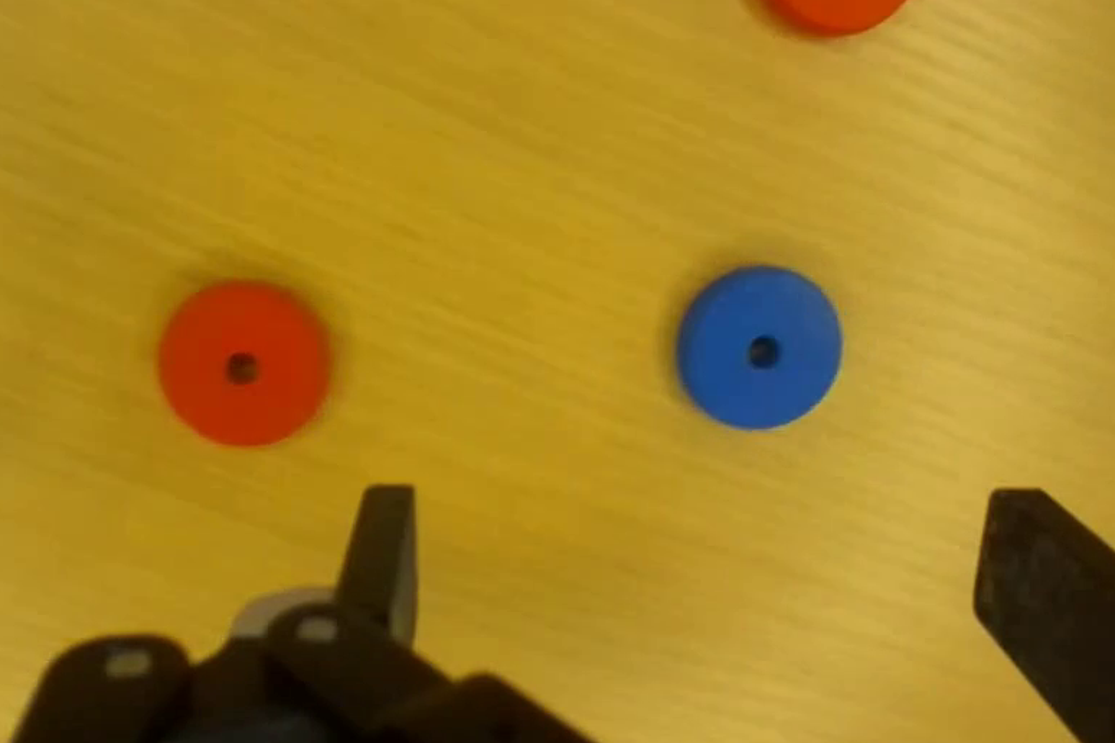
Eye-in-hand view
depth of the blue circle
Measure in centimetres. Reply in plain English.
About 24.3 cm.
Estimate the blue circle's real width, not how big it looks in the image. Measure in centimetres. Reply in plain English.
About 3.8 cm, judging by the image.
